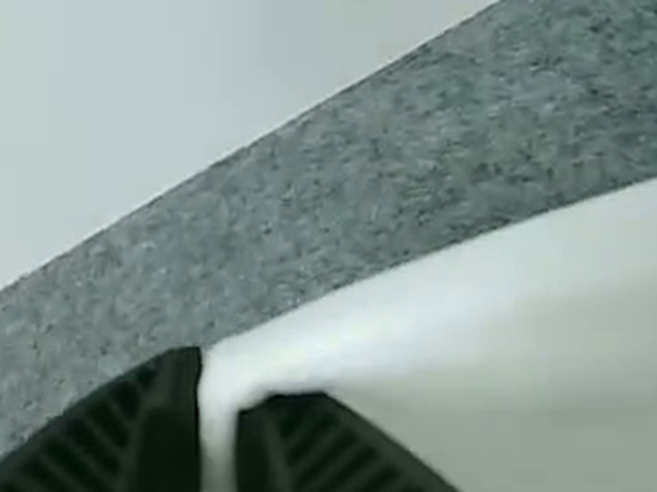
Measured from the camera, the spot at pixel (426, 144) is 273mm away.
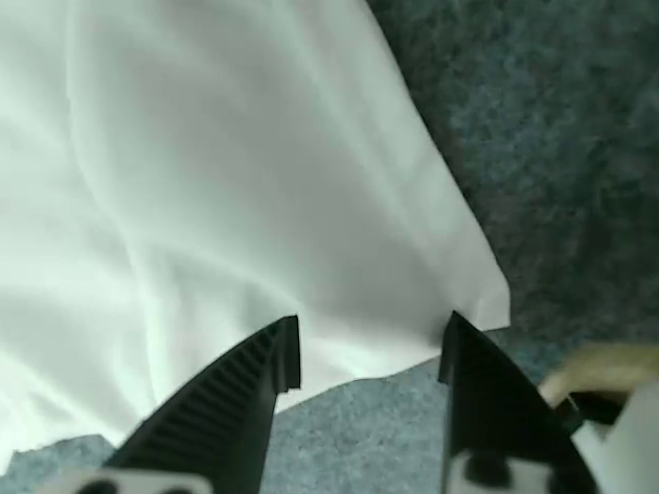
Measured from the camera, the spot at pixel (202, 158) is 118mm away.
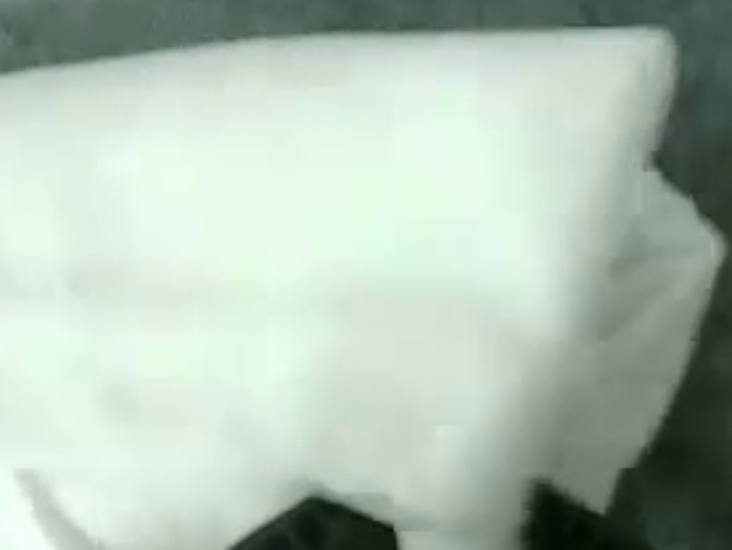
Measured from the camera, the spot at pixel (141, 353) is 139mm away.
